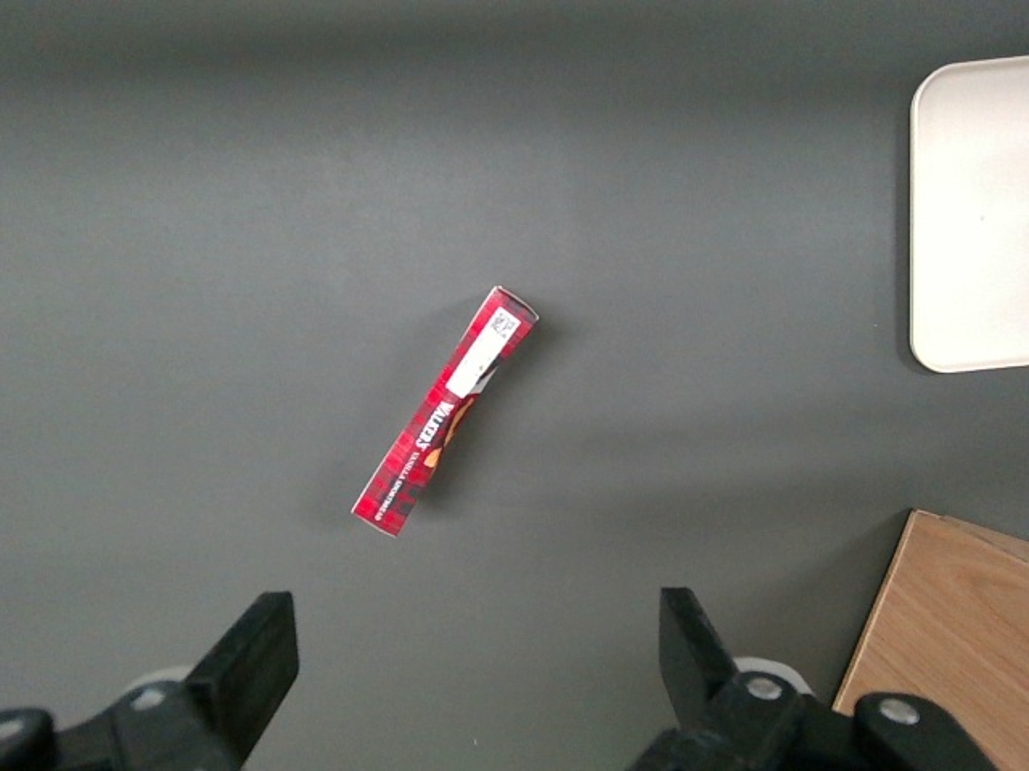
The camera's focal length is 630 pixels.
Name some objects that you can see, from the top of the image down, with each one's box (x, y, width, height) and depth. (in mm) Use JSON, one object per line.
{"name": "white plastic tray", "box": [912, 56, 117, 317], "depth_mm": 535}
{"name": "red snack box", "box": [352, 286, 187, 250], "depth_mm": 474}

